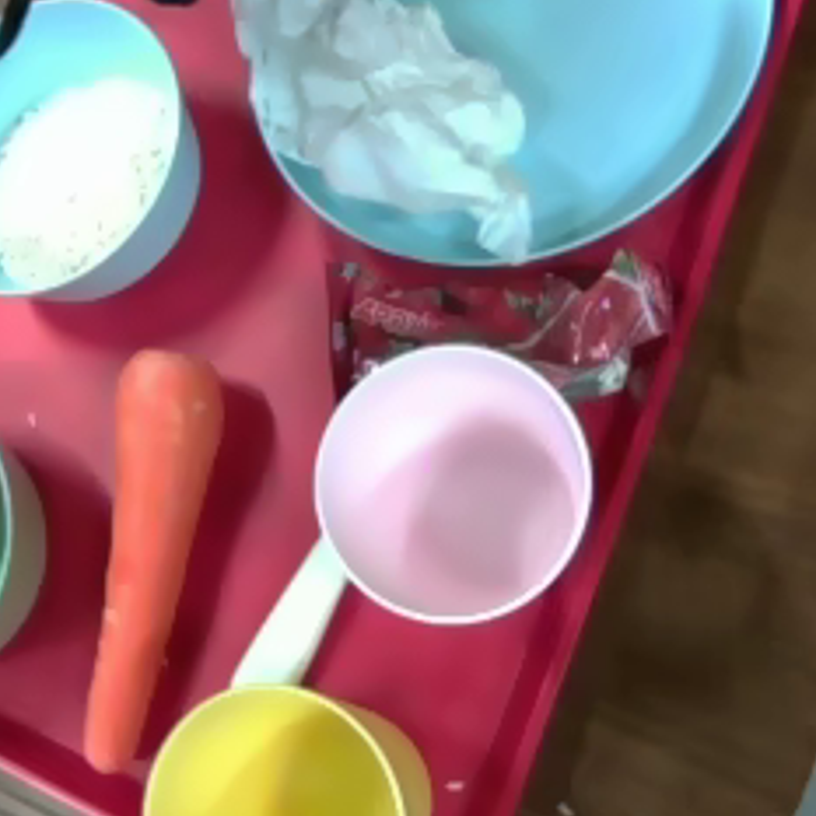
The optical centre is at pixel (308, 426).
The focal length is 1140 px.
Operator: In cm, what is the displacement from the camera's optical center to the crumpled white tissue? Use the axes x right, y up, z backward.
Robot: 2.9, 12.6, -39.5
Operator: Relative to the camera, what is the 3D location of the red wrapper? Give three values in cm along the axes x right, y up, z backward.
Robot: 6.3, 3.6, -38.0
